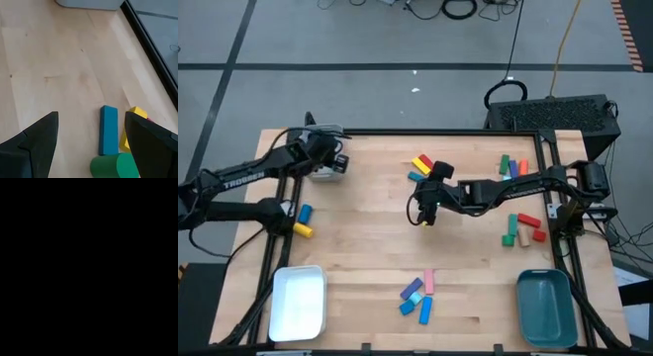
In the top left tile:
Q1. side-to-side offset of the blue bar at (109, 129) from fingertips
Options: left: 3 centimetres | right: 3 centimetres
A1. right: 3 centimetres

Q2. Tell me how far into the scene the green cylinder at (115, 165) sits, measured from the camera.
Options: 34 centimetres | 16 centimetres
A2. 16 centimetres

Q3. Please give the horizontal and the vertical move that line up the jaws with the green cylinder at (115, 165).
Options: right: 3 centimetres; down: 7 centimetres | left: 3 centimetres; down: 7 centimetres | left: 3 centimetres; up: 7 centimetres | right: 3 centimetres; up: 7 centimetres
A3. right: 3 centimetres; down: 7 centimetres

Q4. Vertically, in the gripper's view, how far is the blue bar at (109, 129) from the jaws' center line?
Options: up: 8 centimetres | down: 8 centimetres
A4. down: 8 centimetres

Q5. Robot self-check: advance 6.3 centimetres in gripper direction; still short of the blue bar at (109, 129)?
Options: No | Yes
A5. Yes

